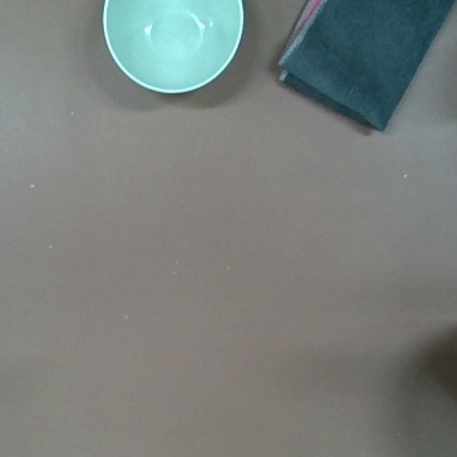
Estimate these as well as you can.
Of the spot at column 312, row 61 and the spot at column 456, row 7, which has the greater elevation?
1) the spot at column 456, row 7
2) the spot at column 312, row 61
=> 2) the spot at column 312, row 61
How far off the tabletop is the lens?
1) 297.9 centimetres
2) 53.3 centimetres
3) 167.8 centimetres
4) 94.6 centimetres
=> 2) 53.3 centimetres
